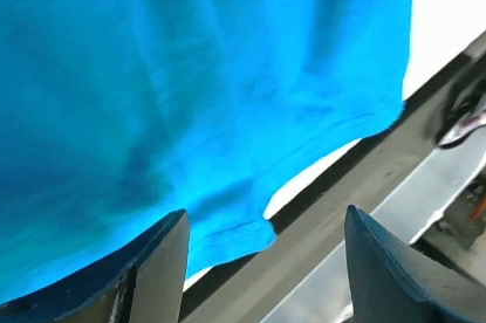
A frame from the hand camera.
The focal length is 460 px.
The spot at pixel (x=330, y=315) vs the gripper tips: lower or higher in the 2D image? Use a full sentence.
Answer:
In the 2D image, the spot at pixel (x=330, y=315) appears lower than the gripper tips.
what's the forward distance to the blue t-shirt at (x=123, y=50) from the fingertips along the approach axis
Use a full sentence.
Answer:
For the fingertips to be even with the blue t-shirt at (x=123, y=50), the arm must advance 6 mm.
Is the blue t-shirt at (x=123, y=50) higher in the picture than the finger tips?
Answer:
Yes.
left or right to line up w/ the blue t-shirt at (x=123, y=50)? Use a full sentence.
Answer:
To reach the blue t-shirt at (x=123, y=50), the hand has to go left.
